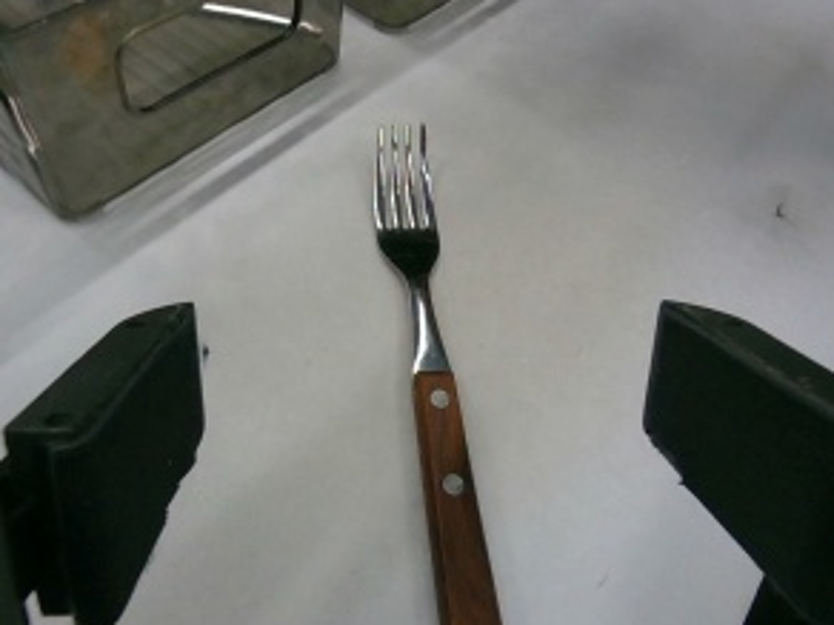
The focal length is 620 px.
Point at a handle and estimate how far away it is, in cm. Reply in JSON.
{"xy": [466, 600], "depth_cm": 16.0}
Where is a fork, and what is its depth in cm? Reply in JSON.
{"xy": [404, 204], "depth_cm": 24.8}
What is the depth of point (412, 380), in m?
0.198
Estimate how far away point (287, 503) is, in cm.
17.6
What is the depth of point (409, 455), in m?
0.188
